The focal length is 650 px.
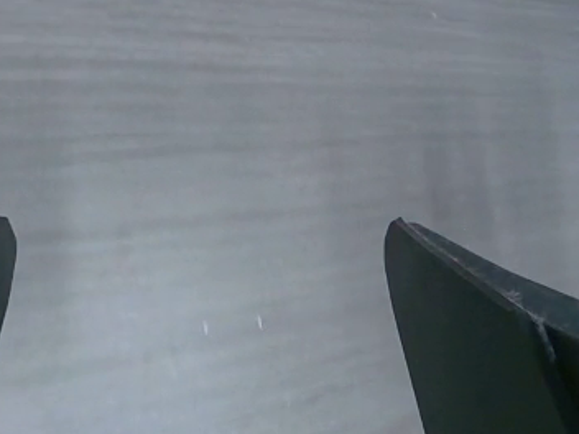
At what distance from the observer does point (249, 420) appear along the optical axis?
36.1 centimetres

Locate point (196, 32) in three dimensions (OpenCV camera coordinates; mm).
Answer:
(-53, -106, 359)

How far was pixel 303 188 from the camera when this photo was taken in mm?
394

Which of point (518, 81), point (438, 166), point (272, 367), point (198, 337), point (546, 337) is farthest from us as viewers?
point (518, 81)

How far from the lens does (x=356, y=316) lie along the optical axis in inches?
16.14

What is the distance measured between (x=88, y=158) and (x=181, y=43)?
0.288 ft

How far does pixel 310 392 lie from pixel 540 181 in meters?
0.27

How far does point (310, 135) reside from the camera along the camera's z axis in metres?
0.40

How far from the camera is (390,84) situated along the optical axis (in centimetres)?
44.5

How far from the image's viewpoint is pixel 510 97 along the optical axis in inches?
20.41

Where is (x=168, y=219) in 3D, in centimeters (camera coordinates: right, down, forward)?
(-6.5, 0.1, 34.1)

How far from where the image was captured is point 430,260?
4.95 inches

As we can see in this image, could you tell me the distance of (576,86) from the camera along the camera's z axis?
22.48 inches

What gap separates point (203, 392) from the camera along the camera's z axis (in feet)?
1.14

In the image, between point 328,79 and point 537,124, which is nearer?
point 328,79

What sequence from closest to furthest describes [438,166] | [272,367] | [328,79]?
[272,367] < [328,79] < [438,166]

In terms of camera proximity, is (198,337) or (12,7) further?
(198,337)

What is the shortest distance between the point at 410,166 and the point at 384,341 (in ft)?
0.38

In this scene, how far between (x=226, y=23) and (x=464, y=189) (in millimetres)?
215

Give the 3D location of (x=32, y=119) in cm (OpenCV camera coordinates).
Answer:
(-12.6, -4.8, 30.2)

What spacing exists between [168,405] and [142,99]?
160 millimetres

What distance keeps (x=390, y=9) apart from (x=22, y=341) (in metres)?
0.32

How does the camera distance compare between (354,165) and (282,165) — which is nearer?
(282,165)
